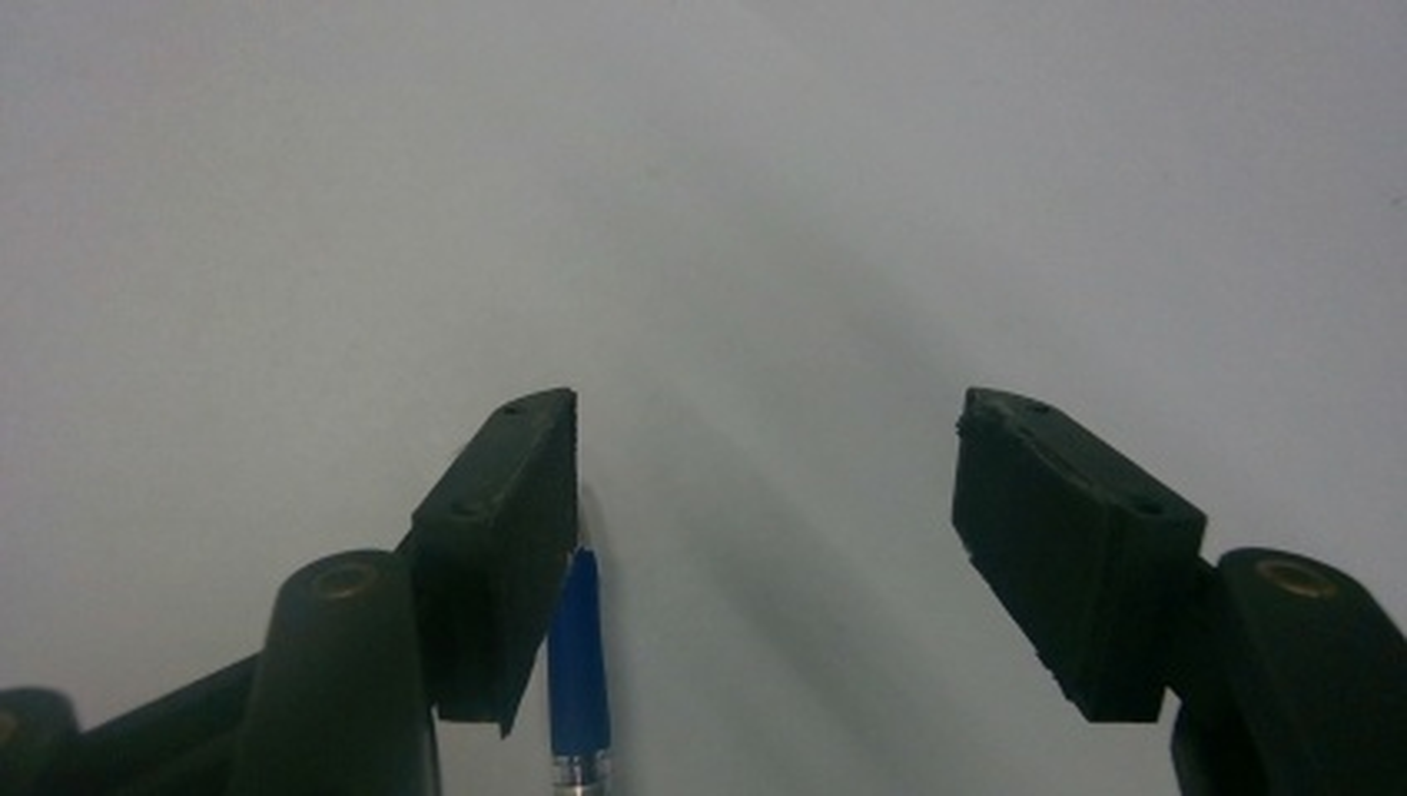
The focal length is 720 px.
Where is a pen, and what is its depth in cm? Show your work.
Position in the image: (572, 638)
Edge pixels: (547, 674), (600, 671)
Size in pixels = sqrt((600 - 547)^2 + (674 - 671)^2) = 53 px
Actual size ≈ 1.1 cm
Depth = focal length * actual size / size in pixels = 720 * 1.1 / 53 = 14.9 cm
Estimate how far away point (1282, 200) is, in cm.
18.2
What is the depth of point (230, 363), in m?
0.167
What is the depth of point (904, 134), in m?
0.186
